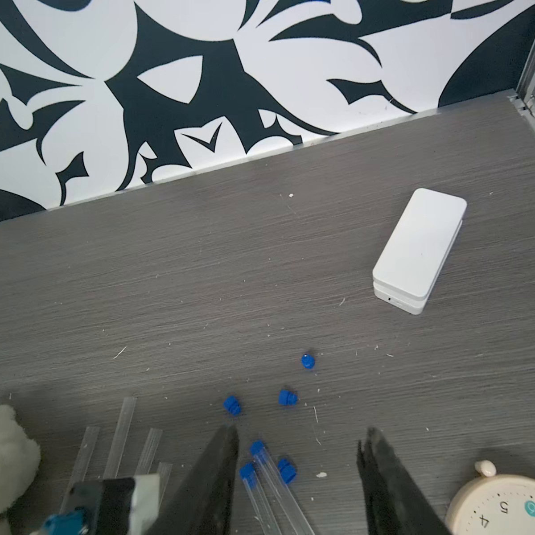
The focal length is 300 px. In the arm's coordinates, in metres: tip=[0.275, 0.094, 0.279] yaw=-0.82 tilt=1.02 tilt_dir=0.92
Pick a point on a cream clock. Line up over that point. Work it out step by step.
Cream clock: at (503, 504)
Where the gripper would land: (377, 456)
Offset right in the picture ~ 0.105 m
Offset up in the picture ~ -0.034 m
Picture right, in the arm's axes = (cos(yaw), sin(yaw)) = (cos(-0.82), sin(-0.82)) = (0.682, -0.731)
Picture up, in the arm's axes = (-sin(yaw), cos(yaw)) = (0.731, 0.682)
Move = offset right * picture right + offset up * picture up = 0.105 * (0.682, -0.731) + (-0.034) * (0.731, 0.682) = (0.047, -0.100) m
New position = tip + move = (0.275, 0.094) + (0.047, -0.100) = (0.322, -0.006) m
Distance to move = sqrt(0.047**2 + (-0.100)**2) = 0.110 m
Lined up before moving (within 0.02 m)? 0.110 >= 0.02, so no
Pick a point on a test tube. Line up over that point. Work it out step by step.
Test tube: at (274, 480)
Where the gripper would land: (377, 456)
Offset right in the picture ~ -0.115 m
Offset up in the picture ~ -0.021 m
Picture right, in the arm's axes = (cos(yaw), sin(yaw)) = (cos(-0.82), sin(-0.82)) = (0.682, -0.731)
Picture up, in the arm's axes = (-sin(yaw), cos(yaw)) = (0.731, 0.682)
Move = offset right * picture right + offset up * picture up = -0.115 * (0.682, -0.731) + (-0.021) * (0.731, 0.682) = (-0.094, 0.070) m
New position = tip + move = (0.275, 0.094) + (-0.094, 0.070) = (0.181, 0.164) m
Distance to move = sqrt((-0.094)**2 + 0.070**2) = 0.117 m
Lined up before moving (within 0.02 m)? 0.117 >= 0.02, so no
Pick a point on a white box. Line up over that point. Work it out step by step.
White box: at (408, 268)
Where the gripper would land: (377, 456)
Offset right in the picture ~ 0.060 m
Offset up in the picture ~ 0.180 m
Picture right, in the arm's axes = (cos(yaw), sin(yaw)) = (cos(-0.82), sin(-0.82)) = (0.682, -0.731)
Picture up, in the arm's axes = (-sin(yaw), cos(yaw)) = (0.731, 0.682)
Move = offset right * picture right + offset up * picture up = 0.060 * (0.682, -0.731) + 0.180 * (0.731, 0.682) = (0.173, 0.079) m
New position = tip + move = (0.275, 0.094) + (0.173, 0.079) = (0.448, 0.173) m
Distance to move = sqrt(0.173**2 + 0.079**2) = 0.190 m
Lined up before moving (within 0.02 m)? 0.190 >= 0.02, so no
